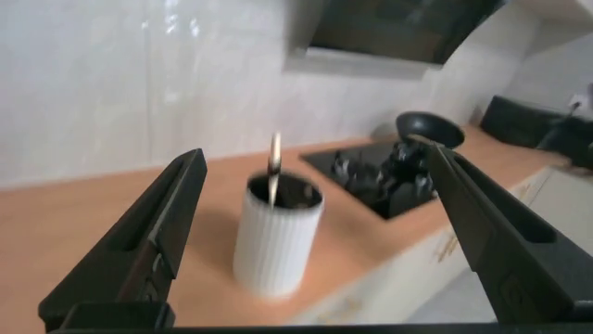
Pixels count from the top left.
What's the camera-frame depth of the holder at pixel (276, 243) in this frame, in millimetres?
496 mm.
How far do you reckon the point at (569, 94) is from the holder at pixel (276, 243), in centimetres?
Around 211.5 cm, point to point.
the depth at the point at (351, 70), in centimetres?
It's 114.0 cm away.
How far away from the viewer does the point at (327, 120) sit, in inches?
Approximately 47.9 in.
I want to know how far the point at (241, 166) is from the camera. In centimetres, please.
About 93.9 cm from the camera.
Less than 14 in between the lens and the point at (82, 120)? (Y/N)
N
